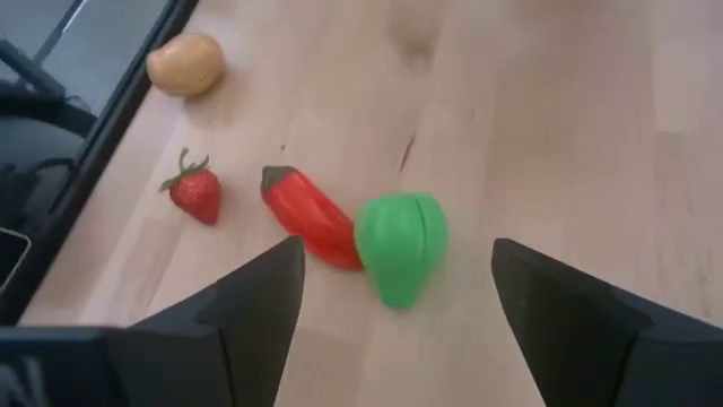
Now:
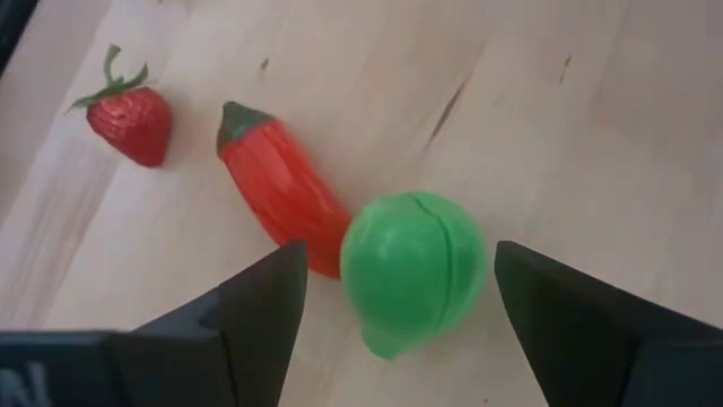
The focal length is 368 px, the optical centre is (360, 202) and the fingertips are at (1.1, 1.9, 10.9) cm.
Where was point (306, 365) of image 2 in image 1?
[343, 340]
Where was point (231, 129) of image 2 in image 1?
[270, 179]
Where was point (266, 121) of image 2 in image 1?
[292, 171]
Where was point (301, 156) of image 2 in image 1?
[317, 190]
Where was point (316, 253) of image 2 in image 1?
[340, 254]
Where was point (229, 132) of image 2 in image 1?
[270, 181]
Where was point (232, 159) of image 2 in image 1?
[272, 196]
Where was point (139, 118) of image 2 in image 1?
[205, 187]
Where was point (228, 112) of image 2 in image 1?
[266, 173]
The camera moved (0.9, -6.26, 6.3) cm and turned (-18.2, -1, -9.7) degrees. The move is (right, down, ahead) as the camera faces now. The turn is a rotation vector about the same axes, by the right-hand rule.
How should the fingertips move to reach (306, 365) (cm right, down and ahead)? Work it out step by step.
Same point in image 1: (343, 340)
Lens distortion: small
Corrected for the turn = (343, 340) rotated by (18.2, 1, 9.7) degrees = (338, 214)
Disparity in y = 214 - 365 = -151 px
Pixels from centre = 214 - 202 = 12 px
Depth = (focal length * move down - pixels from centre * move ahead) / disparity = (368 * (-6.26) - 12 * 6.3) / (-151) = (-2303.68 - 75.6) / (-151) = -2379.28 / (-151) = 15.8 cm
Right of the camera = (x - centre x) * depth / focal length = (306 - 360) * 15.8 / 368 = -2.3 cm
Down from the camera = (y - centre y) * depth / focal length = (365 - 202) * 15.8 / 368 = 7.0 cm
Offset = (right, down, depth) - fingertips = (-2.3, 7.0, 15.8) - (1.1, 1.9, 10.9) = (-3.4, 5.1, 4.9) cm
Would closing now pinch that exact spot? no
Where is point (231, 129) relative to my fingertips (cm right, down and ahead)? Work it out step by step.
Same point in image 1: (270, 179)
Lens distortion: small
Corrected for the turn = (270, 179) rotated by (18.2, 1, 9.7) degrees = (286, 40)
Disparity in y = 40 - 129 = -89 px
Pixels from centre = 40 - 202 = -162 px
Depth = (focal length * move down - pixels from centre * move ahead) / disparity = (368 * (-6.26) - (-162) * 6.3) / (-89) = (-2303.68 - (-1020.6)) / (-89) = -1283.08 / (-89) = 14.4 cm
Right of the camera = (x - centre x) * depth / focal length = (231 - 360) * 14.4 / 368 = -5.0 cm
Down from the camera = (y - centre y) * depth / focal length = (129 - 202) * 14.4 / 368 = -2.9 cm
Offset = (right, down, depth) - fingertips = (-5.0, -2.9, 14.4) - (1.1, 1.9, 10.9) = (-6.1, -4.8, 3.5) cm
Would closing now pinch that exact spot? no
